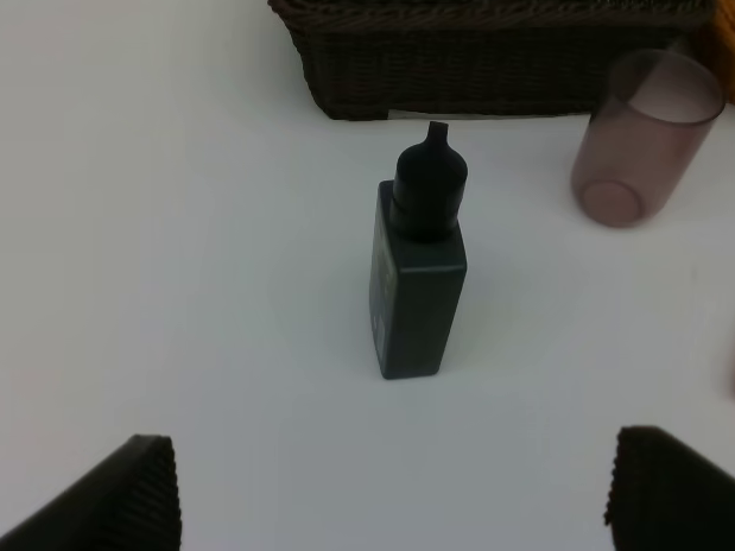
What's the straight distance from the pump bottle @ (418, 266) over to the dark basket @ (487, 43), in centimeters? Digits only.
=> 22.0
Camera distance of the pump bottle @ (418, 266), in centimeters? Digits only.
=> 33.0
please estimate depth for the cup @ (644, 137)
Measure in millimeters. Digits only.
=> 425
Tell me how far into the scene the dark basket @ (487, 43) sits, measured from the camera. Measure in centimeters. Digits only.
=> 48.1
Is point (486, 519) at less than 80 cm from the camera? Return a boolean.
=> true
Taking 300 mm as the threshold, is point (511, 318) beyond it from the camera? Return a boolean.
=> true
